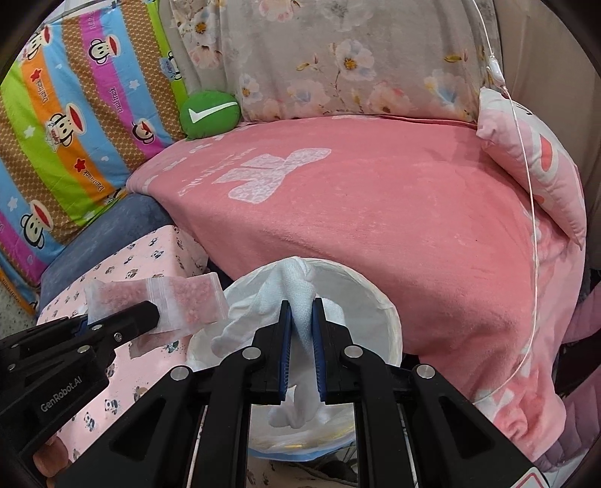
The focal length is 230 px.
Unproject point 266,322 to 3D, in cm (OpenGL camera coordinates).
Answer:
(-2.0, -4.0, -12.9)

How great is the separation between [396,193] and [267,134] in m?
0.637

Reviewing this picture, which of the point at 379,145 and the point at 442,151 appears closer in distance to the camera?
the point at 442,151

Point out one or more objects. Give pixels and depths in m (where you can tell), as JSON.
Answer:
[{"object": "pink pillow", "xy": [533, 161]}, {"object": "zip bag", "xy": [177, 300]}, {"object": "striped monkey-print cloth", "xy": [75, 124]}, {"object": "white cloth glove", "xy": [297, 300], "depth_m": 0.113}, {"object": "floral cover", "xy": [338, 56], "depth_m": 0.615}, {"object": "bin", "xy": [376, 312], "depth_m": 0.266}]

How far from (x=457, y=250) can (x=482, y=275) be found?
0.157 feet

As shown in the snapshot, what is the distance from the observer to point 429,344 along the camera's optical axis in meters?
0.282

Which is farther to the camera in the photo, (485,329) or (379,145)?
(379,145)

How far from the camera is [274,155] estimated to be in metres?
0.590

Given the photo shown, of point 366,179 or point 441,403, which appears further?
point 366,179

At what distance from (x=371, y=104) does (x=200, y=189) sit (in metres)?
0.682

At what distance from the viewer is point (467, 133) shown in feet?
1.672

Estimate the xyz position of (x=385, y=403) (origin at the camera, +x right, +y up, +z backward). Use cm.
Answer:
(2.4, -4.4, -5.4)

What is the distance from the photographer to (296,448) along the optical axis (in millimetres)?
153

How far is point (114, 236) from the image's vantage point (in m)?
0.653

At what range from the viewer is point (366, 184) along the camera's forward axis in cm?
39.3

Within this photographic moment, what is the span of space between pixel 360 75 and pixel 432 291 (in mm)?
793

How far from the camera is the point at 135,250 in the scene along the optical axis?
479 mm

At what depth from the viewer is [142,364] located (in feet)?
0.813
